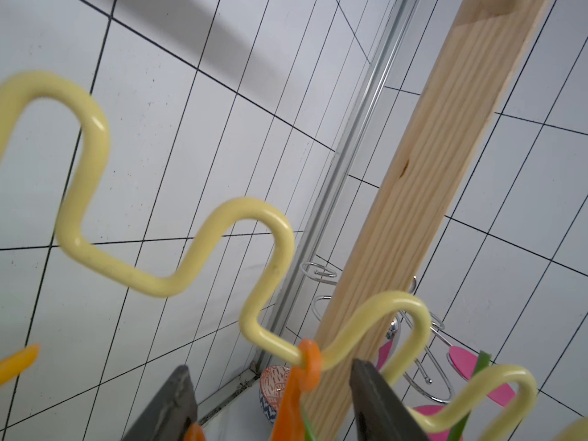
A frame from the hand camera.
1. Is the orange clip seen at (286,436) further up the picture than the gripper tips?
no
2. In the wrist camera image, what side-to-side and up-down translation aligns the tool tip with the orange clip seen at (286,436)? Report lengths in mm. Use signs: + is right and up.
(+6, -9)
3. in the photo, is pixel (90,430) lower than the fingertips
yes
